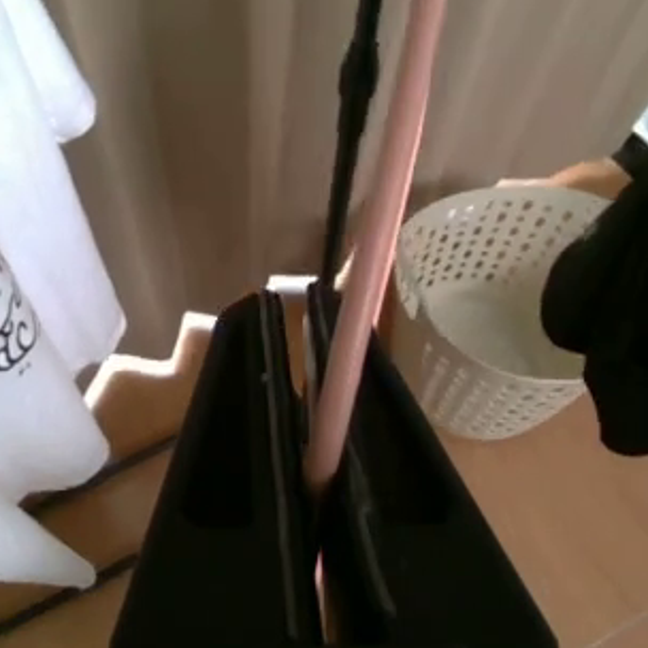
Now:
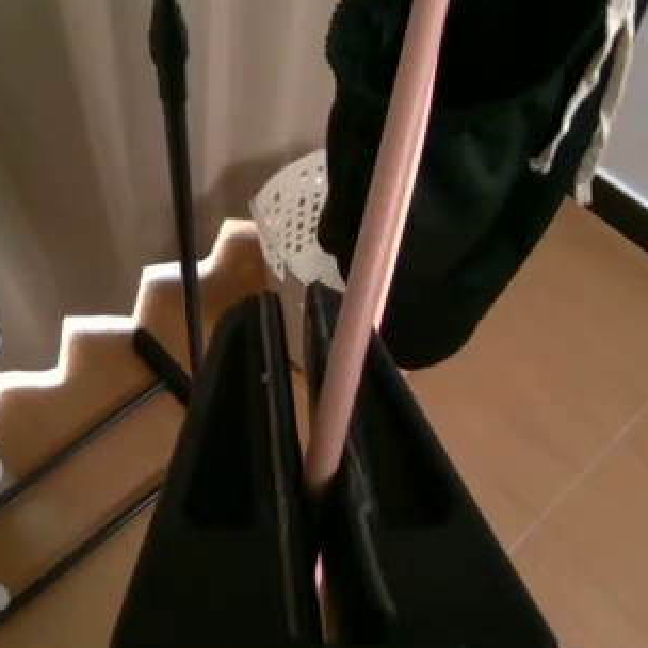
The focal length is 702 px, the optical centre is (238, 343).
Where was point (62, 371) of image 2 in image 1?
[174, 363]
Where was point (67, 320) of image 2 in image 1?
[187, 316]
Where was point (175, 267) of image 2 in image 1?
[304, 281]
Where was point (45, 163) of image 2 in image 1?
[201, 164]
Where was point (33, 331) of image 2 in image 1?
[156, 322]
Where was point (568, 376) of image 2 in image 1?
out of view
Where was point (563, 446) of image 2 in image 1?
out of view
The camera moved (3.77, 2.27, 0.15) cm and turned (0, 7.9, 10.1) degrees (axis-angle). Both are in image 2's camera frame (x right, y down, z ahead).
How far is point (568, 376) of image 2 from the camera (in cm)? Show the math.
Same point in image 1: out of view, so can't triangulate
Depth ≈ 135.3 cm
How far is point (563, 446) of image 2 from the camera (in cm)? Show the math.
Same point in image 1: out of view, so can't triangulate
Depth ≈ 127.9 cm
